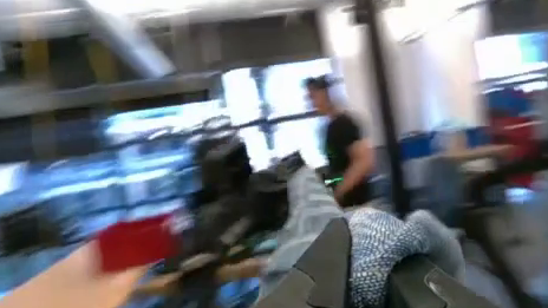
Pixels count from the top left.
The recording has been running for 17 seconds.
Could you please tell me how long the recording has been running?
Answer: The recording has been running for 17 seconds.
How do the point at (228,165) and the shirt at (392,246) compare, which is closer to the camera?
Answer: shirt at (392,246)
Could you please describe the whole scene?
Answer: This is a motion-blurred view of a cluttered indoor space with bright areas in the background. A dark-haired person stands near the middle, and greyish fabric is at the dark gripper fingers in the foreground. Blue and red patches and other indistinct items fill the surroundings.
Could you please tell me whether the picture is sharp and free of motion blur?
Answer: No, it is blurry.
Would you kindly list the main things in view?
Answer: a person, grey fabric, dark gripper fingers, a red object, bright windows
